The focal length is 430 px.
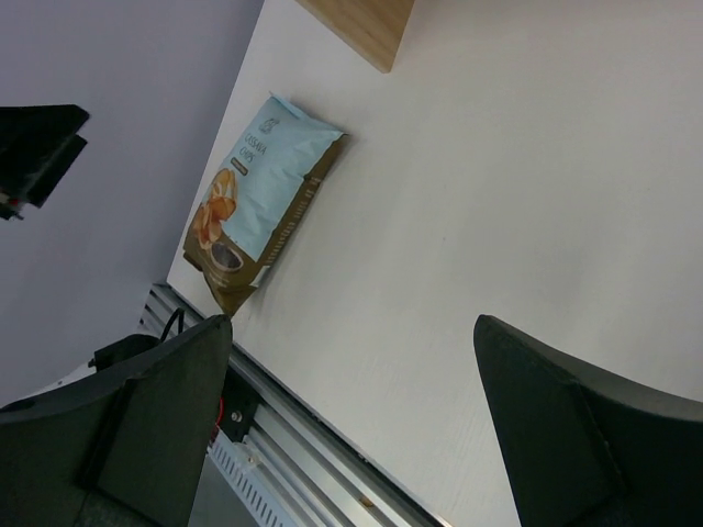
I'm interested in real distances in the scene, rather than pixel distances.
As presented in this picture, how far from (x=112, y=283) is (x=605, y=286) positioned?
76.1 centimetres

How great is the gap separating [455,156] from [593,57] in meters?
0.132

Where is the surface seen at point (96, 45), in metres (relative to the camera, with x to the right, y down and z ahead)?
(-0.389, -0.333, 0.636)

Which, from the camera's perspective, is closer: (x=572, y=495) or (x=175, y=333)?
(x=572, y=495)

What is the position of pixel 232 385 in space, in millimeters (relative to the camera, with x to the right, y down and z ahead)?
(-159, 151, 552)

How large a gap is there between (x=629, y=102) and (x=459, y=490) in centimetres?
32.0

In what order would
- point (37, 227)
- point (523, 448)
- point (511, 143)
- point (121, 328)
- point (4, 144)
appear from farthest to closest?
point (121, 328), point (37, 227), point (511, 143), point (4, 144), point (523, 448)

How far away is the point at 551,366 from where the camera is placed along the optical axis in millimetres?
95

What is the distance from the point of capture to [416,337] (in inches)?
15.45

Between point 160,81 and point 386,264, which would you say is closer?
point 386,264

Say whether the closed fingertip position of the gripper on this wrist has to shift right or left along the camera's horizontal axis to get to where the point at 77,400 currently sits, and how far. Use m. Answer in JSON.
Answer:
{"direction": "left", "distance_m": 0.049}

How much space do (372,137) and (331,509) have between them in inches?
15.49

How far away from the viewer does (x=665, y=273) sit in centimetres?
27.5

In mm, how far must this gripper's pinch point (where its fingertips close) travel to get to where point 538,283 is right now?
228

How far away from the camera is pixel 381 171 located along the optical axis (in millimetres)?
466

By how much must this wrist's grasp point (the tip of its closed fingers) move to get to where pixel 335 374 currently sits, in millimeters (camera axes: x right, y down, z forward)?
(-19, 92, 300)

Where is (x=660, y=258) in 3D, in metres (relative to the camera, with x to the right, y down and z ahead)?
(0.199, -0.006, 0.278)

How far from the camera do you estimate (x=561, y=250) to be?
0.321 m

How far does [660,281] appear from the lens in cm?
27.5

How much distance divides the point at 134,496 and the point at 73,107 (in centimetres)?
35.0

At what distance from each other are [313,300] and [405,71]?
0.276 m

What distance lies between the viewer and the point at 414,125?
449 millimetres

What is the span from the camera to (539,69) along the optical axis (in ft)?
1.199

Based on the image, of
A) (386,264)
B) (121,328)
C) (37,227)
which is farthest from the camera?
(121,328)

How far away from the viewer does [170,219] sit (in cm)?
79.0

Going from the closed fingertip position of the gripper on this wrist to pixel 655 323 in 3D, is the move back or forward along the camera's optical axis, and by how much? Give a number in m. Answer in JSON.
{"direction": "forward", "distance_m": 0.123}

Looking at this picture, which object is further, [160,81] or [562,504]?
[160,81]
